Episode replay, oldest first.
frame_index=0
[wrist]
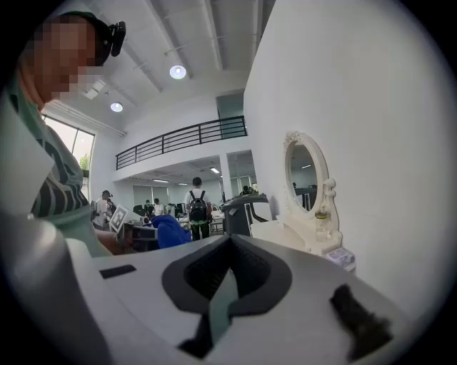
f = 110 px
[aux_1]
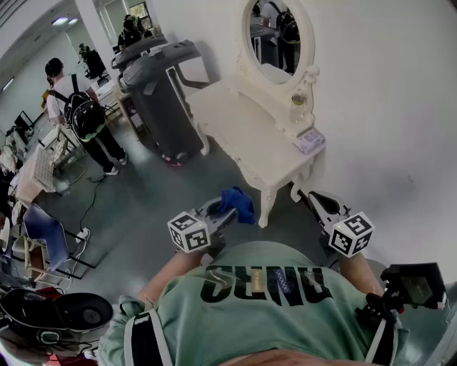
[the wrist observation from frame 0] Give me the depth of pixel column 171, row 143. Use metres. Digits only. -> 3.49
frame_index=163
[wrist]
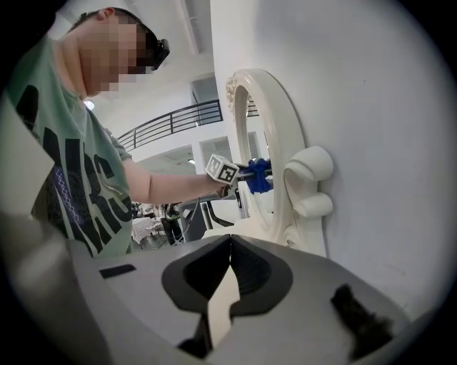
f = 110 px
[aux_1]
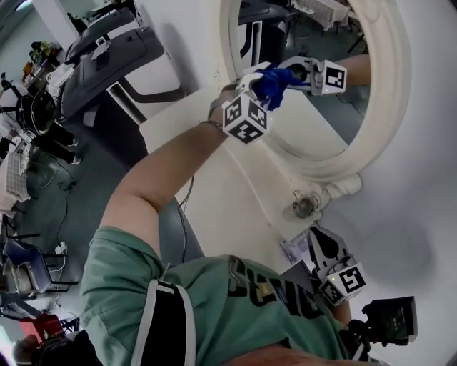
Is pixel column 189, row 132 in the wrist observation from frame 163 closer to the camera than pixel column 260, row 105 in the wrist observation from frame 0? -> no
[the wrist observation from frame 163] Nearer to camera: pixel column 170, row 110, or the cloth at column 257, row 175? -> cloth at column 257, row 175
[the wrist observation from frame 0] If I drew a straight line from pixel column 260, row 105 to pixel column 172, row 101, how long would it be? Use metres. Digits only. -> 4.03
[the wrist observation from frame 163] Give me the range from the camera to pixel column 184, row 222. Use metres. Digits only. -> 1.04
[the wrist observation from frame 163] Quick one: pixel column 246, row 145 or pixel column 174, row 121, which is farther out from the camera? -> pixel column 174, row 121
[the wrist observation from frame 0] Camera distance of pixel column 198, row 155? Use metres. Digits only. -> 3.25
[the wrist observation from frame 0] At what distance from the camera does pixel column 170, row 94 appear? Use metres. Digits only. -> 3.51
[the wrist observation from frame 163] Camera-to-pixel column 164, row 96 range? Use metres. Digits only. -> 2.80
